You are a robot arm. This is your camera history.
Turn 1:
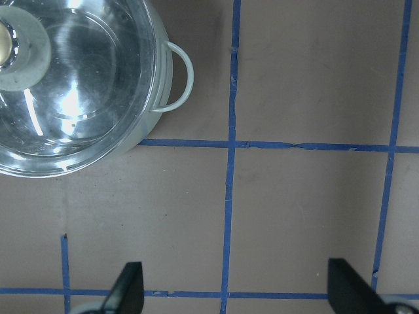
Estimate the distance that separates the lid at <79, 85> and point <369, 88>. 38.5 centimeters
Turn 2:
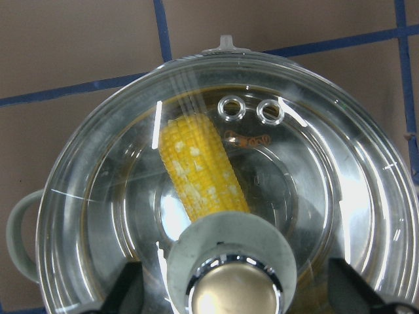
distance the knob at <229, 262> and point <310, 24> 26.6 centimeters
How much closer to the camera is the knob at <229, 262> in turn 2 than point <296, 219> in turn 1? 32.0 centimeters
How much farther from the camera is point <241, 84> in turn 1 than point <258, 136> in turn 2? 15.8 centimeters
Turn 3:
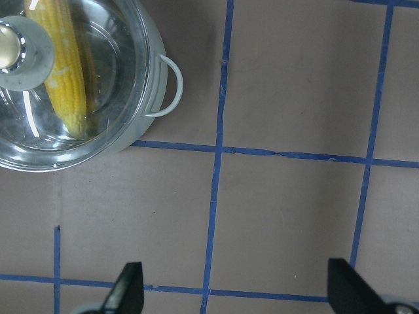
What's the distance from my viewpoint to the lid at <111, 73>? 40.7 centimeters
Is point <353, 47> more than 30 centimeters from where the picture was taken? yes
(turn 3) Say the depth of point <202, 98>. 45.8 centimeters
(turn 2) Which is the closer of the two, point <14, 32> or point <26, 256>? point <26, 256>
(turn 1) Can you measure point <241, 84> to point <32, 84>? 25.8 centimeters
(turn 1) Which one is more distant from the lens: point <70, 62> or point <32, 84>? point <70, 62>
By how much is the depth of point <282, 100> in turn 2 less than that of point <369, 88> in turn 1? 22.2 centimeters
